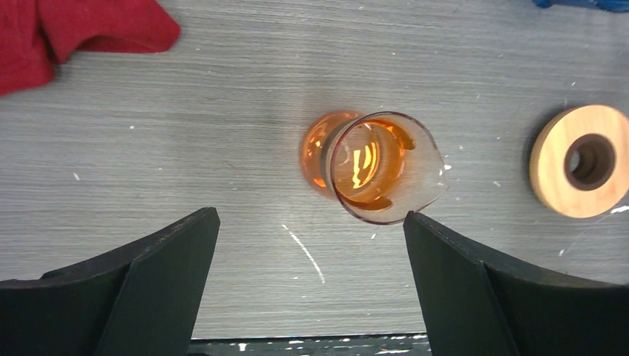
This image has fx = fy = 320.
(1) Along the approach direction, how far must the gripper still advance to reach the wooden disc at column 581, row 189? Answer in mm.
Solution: Around 128 mm to go.
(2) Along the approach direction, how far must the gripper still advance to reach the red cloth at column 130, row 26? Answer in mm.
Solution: Around 169 mm to go.
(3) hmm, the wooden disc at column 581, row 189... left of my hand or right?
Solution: Confirmed: right.
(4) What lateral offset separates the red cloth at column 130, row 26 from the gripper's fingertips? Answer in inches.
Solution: Roughly 5.6 in left for the red cloth at column 130, row 26.
